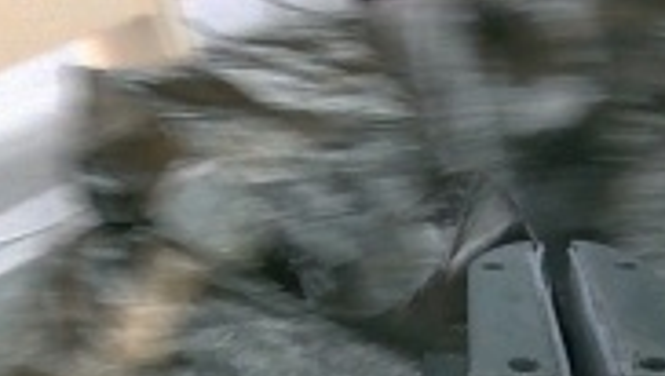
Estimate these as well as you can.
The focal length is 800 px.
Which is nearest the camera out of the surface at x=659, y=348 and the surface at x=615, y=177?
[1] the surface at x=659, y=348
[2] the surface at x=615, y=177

[1] the surface at x=659, y=348

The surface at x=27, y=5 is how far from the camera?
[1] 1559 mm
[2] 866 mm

[1] 1559 mm

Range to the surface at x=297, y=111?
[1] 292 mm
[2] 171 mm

[2] 171 mm

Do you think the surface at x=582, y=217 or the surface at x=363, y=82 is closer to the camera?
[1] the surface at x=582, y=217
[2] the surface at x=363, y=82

[1] the surface at x=582, y=217

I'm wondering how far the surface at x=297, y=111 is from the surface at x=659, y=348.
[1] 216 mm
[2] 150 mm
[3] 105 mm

[3] 105 mm

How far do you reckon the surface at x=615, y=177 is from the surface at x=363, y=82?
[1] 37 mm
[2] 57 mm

[2] 57 mm

